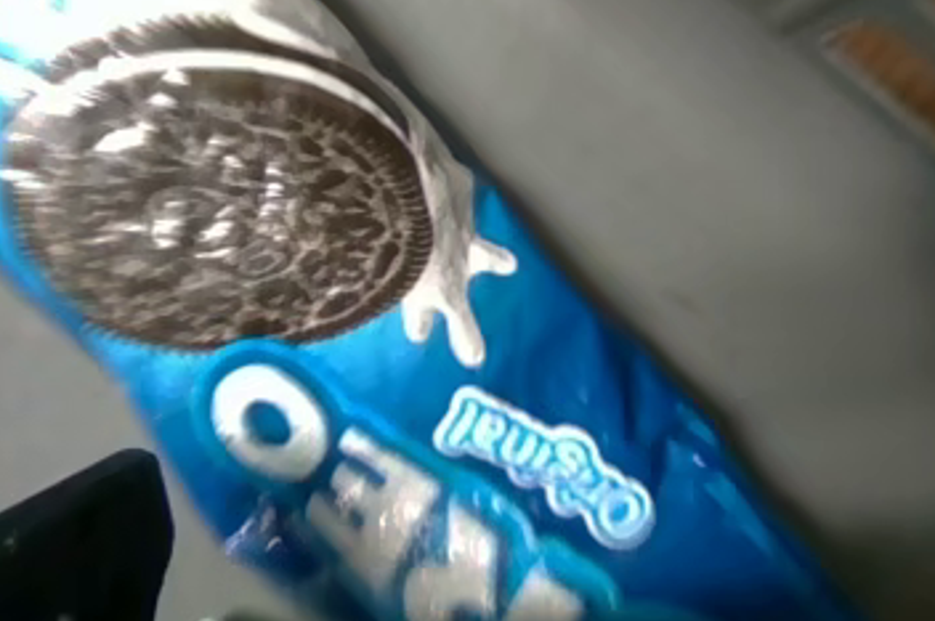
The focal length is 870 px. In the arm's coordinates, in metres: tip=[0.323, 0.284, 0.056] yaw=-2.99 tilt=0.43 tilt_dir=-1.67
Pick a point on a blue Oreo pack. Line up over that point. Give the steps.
Blue Oreo pack: at (439, 447)
Where the gripper would land: (556, 473)
Gap right in the picture ≈ -0.014 m
Gap up in the picture ≈ 0.004 m
Picture right, in the arm's axes = (cos(yaw), sin(yaw)) = (cos(-2.99), sin(-2.99)) = (-0.989, -0.151)
Picture up, in the arm's axes = (-sin(yaw), cos(yaw)) = (0.151, -0.989)
Move = gap right · picture right + gap up · picture up = -0.014 · (-0.989, -0.151) + 0.004 · (0.151, -0.989) = (0.014, -0.002) m
Target = tip + move = (0.323, 0.284) + (0.014, -0.002) = (0.337, 0.282) m
Length of the move = √(0.014² + (-0.002)²) = 0.014 m
Lined up to begin with (within 0.02 m)? 0.014 < 0.02, so yes
